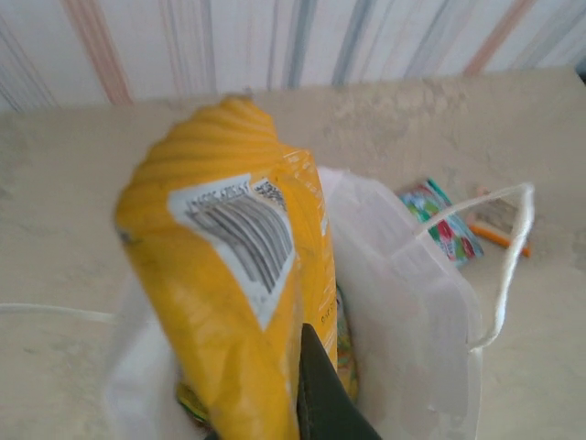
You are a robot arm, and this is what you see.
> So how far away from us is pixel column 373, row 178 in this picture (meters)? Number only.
0.544
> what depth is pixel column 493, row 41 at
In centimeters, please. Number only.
60.5
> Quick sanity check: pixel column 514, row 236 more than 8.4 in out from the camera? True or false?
True.
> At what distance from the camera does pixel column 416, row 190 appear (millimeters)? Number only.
523
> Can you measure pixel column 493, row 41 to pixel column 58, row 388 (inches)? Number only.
31.6
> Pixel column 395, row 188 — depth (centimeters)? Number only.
54.2
